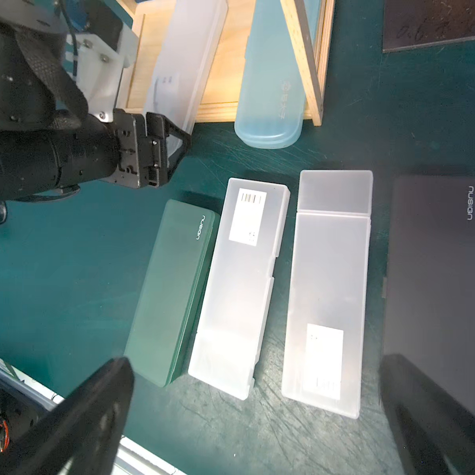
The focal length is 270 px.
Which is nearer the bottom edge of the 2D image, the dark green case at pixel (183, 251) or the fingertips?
the fingertips
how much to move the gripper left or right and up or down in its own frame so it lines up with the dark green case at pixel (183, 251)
left 8.2 cm; down 7.9 cm
